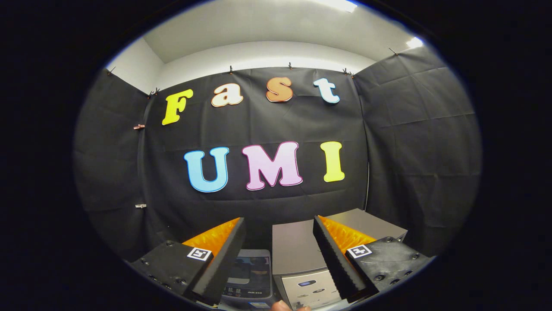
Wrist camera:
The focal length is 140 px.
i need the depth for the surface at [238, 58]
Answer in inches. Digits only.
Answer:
21.7
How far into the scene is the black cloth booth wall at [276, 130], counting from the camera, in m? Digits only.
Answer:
0.536
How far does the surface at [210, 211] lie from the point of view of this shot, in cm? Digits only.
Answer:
47.8
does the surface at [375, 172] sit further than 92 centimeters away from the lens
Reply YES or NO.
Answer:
NO
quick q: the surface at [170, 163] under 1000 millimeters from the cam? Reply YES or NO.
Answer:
YES
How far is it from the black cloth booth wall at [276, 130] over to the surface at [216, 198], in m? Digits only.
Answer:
0.384
